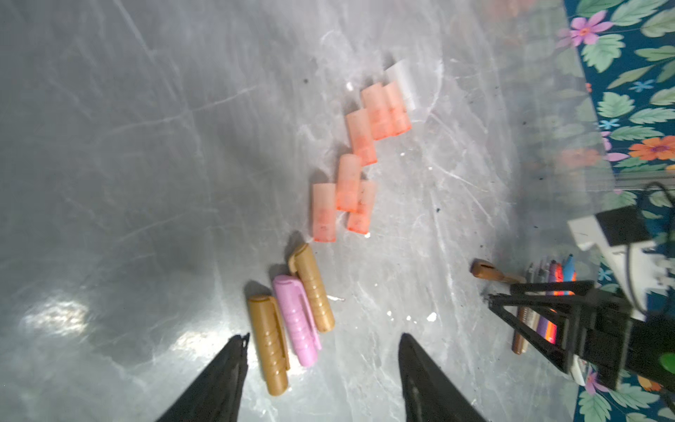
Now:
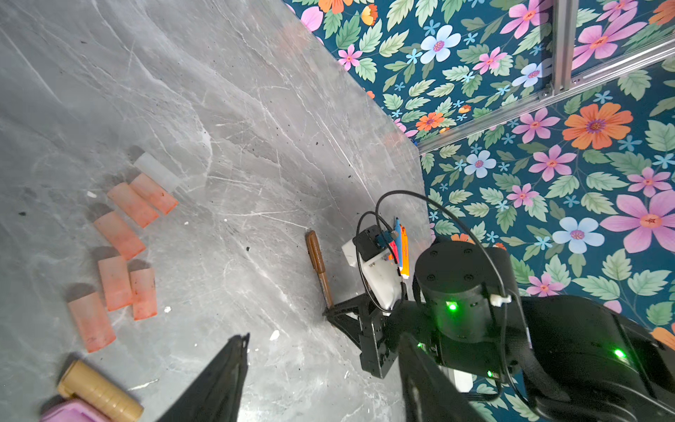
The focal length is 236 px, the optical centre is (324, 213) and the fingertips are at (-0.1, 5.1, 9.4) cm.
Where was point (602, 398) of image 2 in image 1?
out of view
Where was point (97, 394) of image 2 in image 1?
[313, 285]
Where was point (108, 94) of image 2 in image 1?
out of view
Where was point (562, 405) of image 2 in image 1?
out of view
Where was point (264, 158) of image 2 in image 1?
[477, 116]
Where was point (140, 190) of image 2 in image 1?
[389, 98]
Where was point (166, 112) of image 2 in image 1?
[419, 26]
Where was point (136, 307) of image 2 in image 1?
[354, 218]
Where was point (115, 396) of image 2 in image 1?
[323, 295]
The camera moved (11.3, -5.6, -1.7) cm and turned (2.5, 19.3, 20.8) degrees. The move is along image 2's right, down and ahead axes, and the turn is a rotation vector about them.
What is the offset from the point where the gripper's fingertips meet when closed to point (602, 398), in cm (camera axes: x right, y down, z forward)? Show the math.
Match in image 1: out of view, so can't triangulate
Depth by eye ≈ 16.6 cm
Right of the camera ≈ 19.6 cm
Down from the camera ≈ 12.1 cm
From the fingertips = (right, down, depth) − fingertips = (19.6, 12.1, 16.6) − (-0.1, 5.1, 9.4) = (19.7, 7.0, 7.2) cm
If I closed now, would that point be between the fingertips? no
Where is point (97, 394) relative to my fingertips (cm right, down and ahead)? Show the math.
Match in image 1: (313, 285)
Lens distortion: small
Without the rotation = (313, 285) rotated by (-2.5, -19.3, -20.8) degrees = (261, 315)
Shift in x = 261 − 97 = 164 px
Pixels from centre = 261 − 324 = -63 px
Depth = (focal length × move right − pixels from centre × move ahead) / shift = (236 × 11.3 − (-63) × (-1.7)) / 164 = (2666.8 − 107.1) / 164 = 2559.7 / 164 = 15.6 cm
Right of the camera ≈ -15.0 cm
Down from the camera ≈ 11.2 cm
From the fingertips = (right, down, depth) − fingertips = (-15.0, 11.2, 15.6) − (-0.1, 5.1, 9.4) = (-14.9, 6.1, 6.2) cm
If I closed now, would that point be between the fingertips? no
